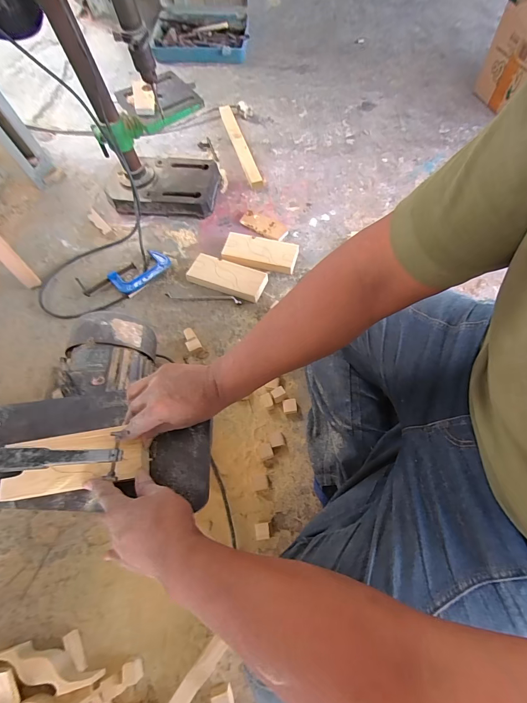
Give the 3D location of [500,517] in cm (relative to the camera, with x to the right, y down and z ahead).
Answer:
(24.0, 17.0, 27.9)

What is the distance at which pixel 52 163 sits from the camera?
1.054 metres

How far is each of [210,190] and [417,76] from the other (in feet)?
2.656

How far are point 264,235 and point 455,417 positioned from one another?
0.665 m

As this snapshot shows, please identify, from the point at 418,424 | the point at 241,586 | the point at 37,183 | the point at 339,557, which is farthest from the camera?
the point at 37,183

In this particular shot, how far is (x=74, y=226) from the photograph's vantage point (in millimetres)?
934

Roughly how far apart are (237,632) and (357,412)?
360mm

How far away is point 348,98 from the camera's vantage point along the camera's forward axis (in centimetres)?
106.3

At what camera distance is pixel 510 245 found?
22.3 centimetres

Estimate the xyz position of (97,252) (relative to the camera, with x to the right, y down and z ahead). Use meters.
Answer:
(-0.403, -0.232, 0.876)

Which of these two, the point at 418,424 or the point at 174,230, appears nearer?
the point at 418,424

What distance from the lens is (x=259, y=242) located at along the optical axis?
0.820 metres

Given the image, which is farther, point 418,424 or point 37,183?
point 37,183

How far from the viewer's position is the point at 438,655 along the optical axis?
0.563 ft

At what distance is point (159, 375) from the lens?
0.420m

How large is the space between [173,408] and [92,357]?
23.9 centimetres

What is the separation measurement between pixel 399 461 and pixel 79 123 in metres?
1.340

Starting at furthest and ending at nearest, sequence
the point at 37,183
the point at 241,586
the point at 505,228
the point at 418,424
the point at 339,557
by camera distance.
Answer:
1. the point at 37,183
2. the point at 418,424
3. the point at 339,557
4. the point at 241,586
5. the point at 505,228

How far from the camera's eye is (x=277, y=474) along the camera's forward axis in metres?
0.585

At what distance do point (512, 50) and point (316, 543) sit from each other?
4.199ft

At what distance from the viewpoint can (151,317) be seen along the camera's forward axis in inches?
30.60

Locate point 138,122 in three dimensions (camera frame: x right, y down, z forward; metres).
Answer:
(-0.278, -0.521, 0.833)
